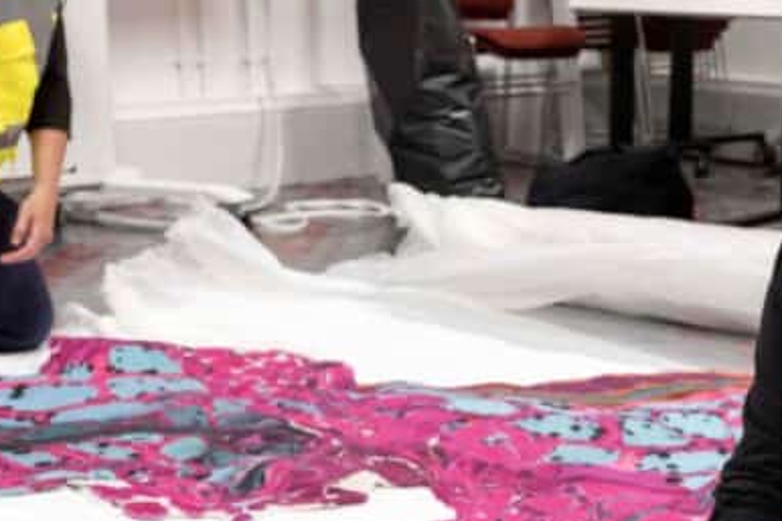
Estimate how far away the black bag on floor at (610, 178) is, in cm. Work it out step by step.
Endpoints: (529, 183), (694, 196)
Real span ≈ 37.5 cm
Span in pixels = sqrt((694 - 529)^2 + (196 - 183)^2) = 166 px
Focal length ≈ 1500 px
Distance = focal length * real span / span in pixels = 1500 * 37.5 / 166 = 338.9 cm
